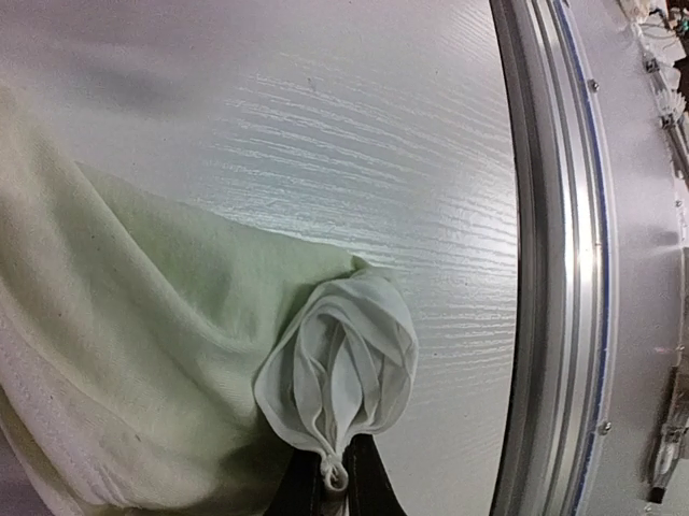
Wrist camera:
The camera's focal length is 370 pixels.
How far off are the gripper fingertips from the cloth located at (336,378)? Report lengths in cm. 2.2cm
